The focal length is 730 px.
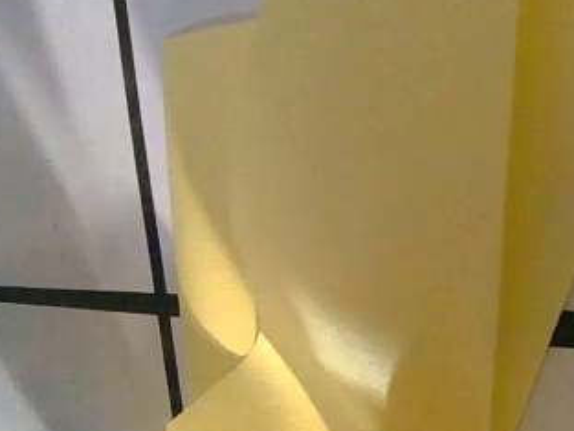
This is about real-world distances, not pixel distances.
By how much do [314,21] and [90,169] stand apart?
0.07 m

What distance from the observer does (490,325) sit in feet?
0.26

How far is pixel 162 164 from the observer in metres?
0.12

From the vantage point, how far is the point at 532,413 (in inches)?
3.01

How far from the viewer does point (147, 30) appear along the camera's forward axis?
0.12m

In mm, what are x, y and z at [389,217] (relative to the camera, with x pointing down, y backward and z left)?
(0, -86, -12)

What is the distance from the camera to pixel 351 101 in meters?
0.09

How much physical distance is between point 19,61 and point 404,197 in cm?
10.6

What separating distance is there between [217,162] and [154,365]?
4.4cm

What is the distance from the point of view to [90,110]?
0.456 ft

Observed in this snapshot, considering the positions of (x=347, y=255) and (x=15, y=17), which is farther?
(x=15, y=17)

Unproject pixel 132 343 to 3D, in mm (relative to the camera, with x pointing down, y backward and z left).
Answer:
(24, -139, 28)

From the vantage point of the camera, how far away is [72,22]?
14.0 centimetres

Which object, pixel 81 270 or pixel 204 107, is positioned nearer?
pixel 204 107

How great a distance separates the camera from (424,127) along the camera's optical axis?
0.08 m

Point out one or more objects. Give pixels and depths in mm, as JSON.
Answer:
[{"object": "folded paper", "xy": [424, 151], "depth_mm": 82}]

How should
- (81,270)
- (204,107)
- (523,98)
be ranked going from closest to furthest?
1. (523,98)
2. (204,107)
3. (81,270)

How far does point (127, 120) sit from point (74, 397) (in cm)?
6.6
